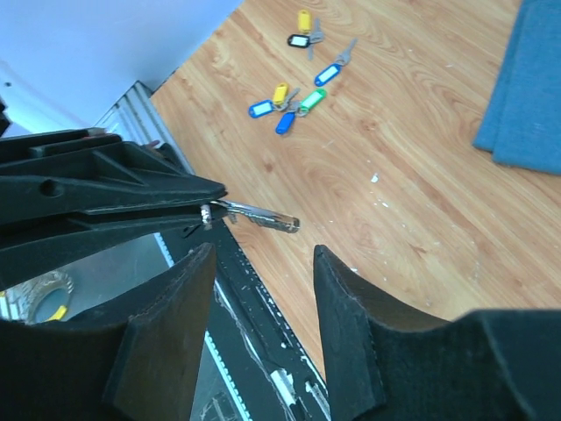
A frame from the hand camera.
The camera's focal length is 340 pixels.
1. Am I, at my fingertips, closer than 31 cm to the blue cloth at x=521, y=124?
No
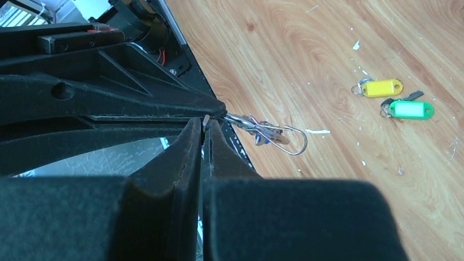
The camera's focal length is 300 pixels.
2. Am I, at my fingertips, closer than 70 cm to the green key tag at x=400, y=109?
Yes
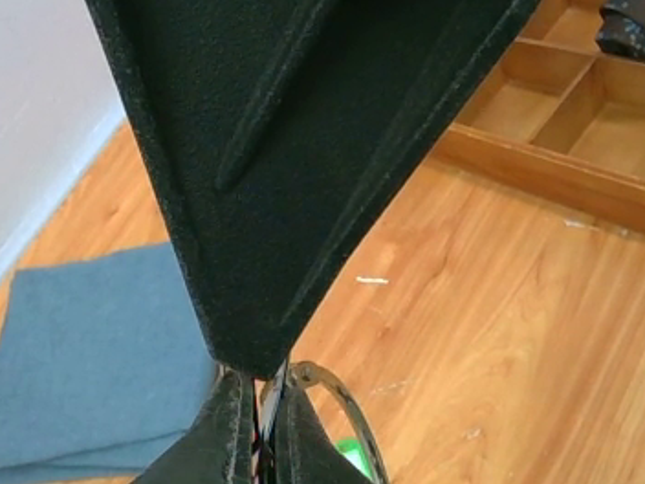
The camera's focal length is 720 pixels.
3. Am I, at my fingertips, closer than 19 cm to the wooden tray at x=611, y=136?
No
